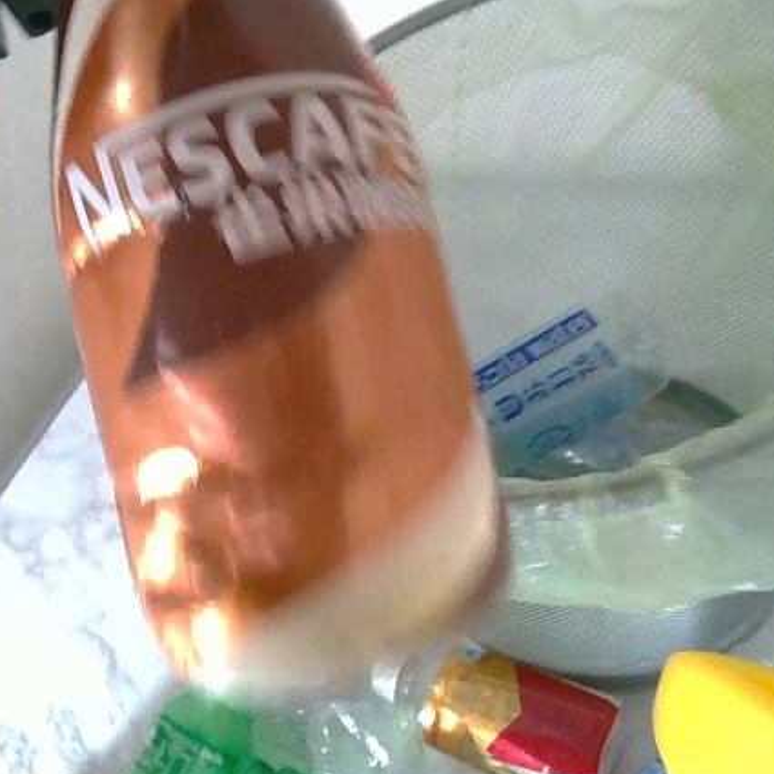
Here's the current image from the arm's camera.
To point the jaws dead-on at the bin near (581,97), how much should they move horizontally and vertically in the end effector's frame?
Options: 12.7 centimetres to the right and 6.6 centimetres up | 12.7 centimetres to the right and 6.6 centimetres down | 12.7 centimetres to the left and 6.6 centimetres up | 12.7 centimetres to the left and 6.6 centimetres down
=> 12.7 centimetres to the right and 6.6 centimetres up
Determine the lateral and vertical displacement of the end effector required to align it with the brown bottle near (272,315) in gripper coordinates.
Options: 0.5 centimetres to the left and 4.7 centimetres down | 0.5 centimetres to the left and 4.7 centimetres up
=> 0.5 centimetres to the left and 4.7 centimetres up
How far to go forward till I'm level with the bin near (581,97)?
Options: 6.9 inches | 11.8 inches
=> 11.8 inches
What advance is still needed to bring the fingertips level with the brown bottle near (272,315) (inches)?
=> 0.4 inches
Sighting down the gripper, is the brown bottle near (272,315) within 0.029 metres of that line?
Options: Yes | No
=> No
